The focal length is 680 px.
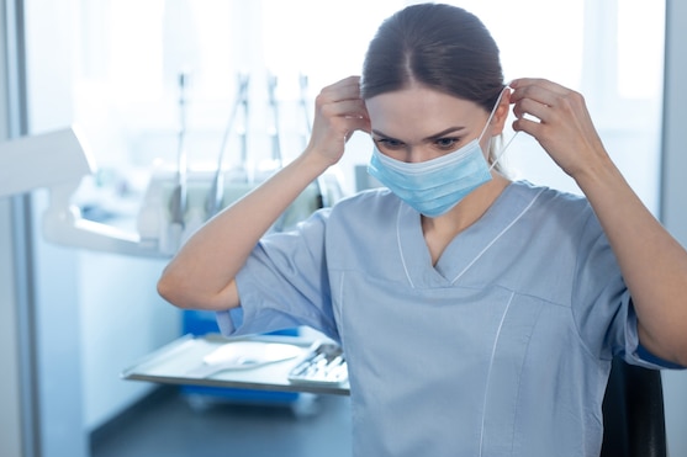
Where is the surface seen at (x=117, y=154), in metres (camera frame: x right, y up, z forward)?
(-0.87, 0.29, 2.64)

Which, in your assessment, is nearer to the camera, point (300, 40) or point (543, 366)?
point (543, 366)

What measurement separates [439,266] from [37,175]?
828 mm

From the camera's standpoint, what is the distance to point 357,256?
3.55ft

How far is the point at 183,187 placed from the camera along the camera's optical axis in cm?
149

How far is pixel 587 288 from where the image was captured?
885 millimetres

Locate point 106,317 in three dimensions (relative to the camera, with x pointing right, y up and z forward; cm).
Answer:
(-86, -32, 249)

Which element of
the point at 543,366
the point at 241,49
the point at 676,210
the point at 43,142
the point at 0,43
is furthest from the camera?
the point at 241,49

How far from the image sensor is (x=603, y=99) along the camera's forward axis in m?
2.00

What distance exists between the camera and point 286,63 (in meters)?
2.29

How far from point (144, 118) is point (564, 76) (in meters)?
1.57

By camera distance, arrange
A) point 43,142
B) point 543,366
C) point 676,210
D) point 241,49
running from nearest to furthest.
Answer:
point 543,366 → point 43,142 → point 676,210 → point 241,49

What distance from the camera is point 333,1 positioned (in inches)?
87.2

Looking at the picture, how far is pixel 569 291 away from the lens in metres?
0.91

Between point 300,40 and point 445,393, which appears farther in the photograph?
point 300,40

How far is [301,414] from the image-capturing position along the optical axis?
8.80 feet

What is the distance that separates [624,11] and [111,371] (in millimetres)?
2103

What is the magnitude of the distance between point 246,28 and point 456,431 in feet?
5.93

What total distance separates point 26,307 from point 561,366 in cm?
170

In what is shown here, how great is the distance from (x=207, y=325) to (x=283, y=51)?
1.06 metres

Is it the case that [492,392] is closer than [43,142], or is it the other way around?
[492,392]

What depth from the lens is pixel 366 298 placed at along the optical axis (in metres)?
1.04

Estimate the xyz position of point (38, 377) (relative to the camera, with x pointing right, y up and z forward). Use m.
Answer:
(-0.93, -0.45, 2.09)
